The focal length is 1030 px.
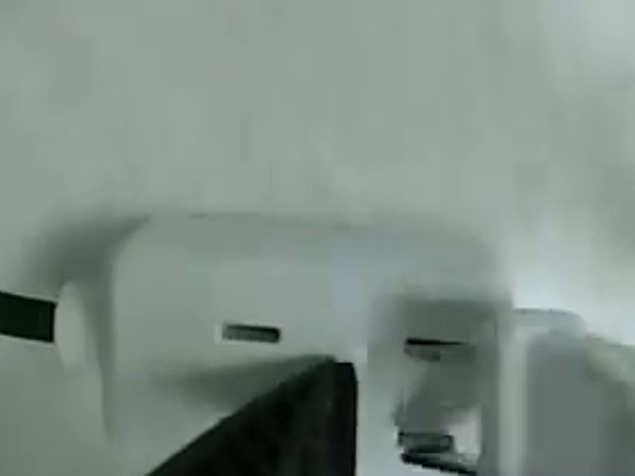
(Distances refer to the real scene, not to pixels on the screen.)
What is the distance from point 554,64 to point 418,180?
0.022 m

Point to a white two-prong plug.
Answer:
(631, 431)

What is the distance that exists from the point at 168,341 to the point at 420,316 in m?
0.034

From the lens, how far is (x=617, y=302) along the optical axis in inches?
5.24

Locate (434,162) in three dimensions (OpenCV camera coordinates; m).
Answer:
(0.015, -0.010, 0.129)

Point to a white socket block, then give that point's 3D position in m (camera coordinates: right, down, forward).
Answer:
(277, 316), at (-0.005, 0.010, 0.135)

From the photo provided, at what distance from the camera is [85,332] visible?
5.57 inches

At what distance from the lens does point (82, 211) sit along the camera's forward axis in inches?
5.38

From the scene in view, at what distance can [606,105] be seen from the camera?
12.5 centimetres

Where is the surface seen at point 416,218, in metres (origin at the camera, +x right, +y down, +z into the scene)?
(0.013, -0.002, 0.132)

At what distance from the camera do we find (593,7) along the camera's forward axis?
12.1cm

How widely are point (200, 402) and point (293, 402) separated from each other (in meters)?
0.022

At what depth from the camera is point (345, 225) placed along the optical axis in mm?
134

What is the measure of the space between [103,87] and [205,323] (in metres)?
0.033

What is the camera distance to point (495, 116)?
12.6cm

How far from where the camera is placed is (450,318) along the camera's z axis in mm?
133
